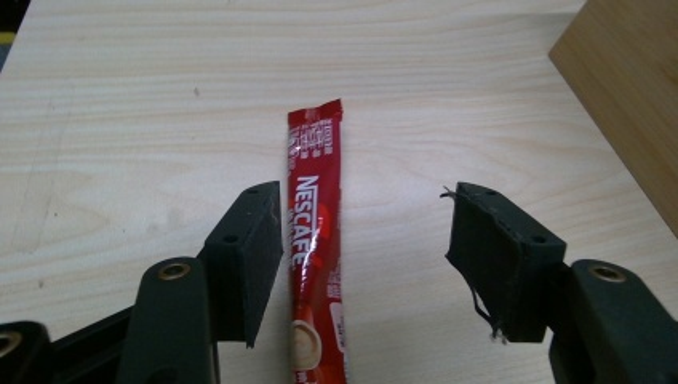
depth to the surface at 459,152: 16 cm
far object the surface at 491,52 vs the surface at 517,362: the surface at 491,52
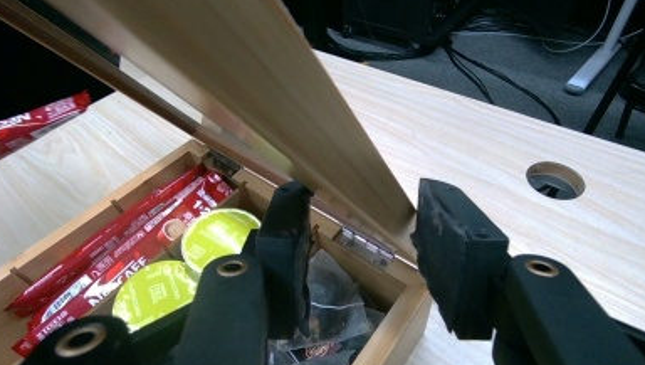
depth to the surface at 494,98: 148 cm
